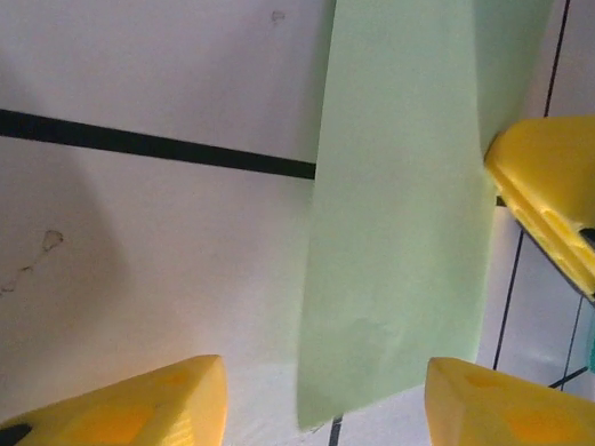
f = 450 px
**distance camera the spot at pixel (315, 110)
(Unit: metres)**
0.11

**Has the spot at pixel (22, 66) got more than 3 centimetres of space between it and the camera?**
yes

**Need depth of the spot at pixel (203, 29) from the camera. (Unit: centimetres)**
9

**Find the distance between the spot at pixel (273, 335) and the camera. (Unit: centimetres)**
11

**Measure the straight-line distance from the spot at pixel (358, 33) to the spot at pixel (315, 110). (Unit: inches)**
1

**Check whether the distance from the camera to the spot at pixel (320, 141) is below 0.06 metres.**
no

